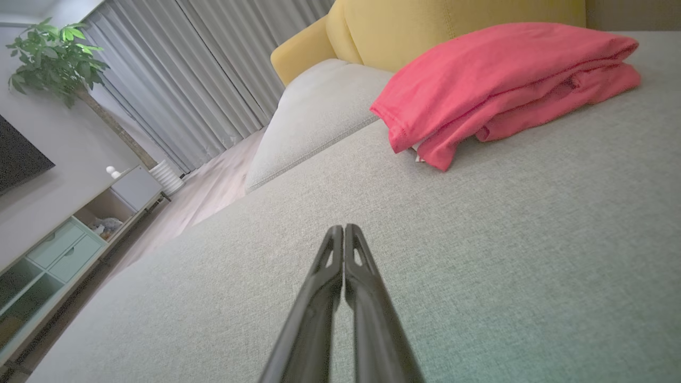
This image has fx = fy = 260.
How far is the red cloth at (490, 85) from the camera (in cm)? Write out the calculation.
True span: about 20.3 cm
Edges: (389, 130), (610, 33)
Apparent span = sqrt((610 - 389)^2 + (130 - 33)^2) = 241 px
Depth = focal length * true span / apparent span = 260 * 20.3 / 241 = 21.9 cm
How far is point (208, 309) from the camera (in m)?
0.259
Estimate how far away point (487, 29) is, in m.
0.280
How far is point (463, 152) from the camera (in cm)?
24.5
